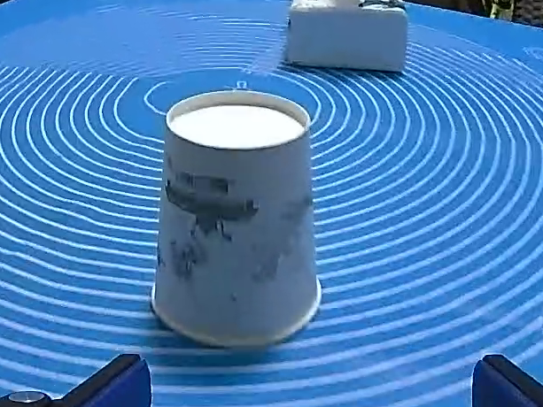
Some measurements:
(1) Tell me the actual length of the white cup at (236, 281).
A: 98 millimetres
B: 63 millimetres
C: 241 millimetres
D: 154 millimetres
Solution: A
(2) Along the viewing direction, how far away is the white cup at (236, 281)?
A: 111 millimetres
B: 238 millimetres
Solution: B
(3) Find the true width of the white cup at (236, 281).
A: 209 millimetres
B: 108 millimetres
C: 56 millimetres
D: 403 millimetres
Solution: C
